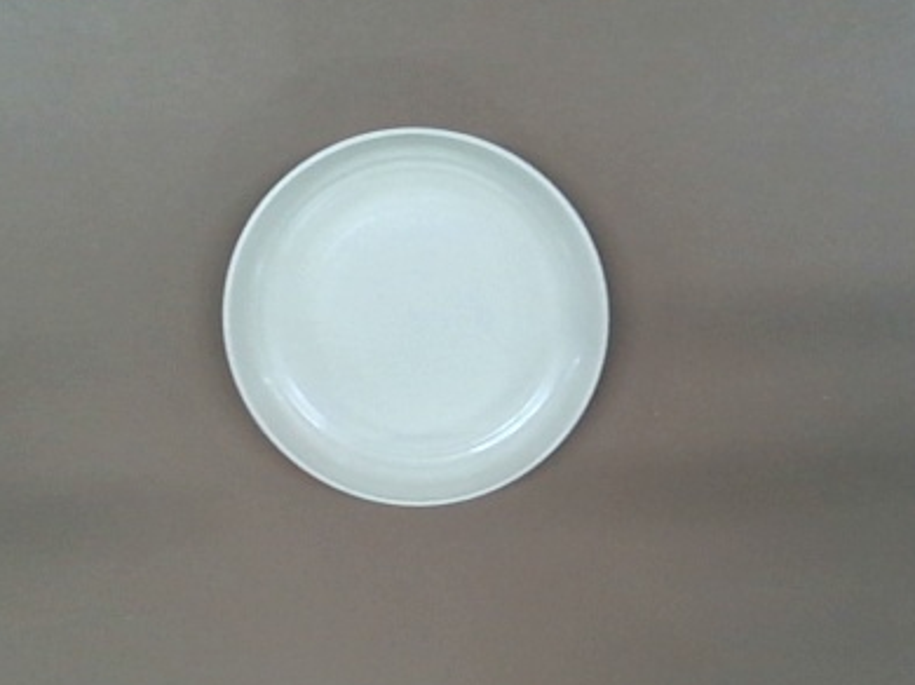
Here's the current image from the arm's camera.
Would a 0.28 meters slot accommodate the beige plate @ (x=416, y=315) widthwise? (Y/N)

Y

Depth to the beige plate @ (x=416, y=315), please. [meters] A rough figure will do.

roughly 0.49 meters

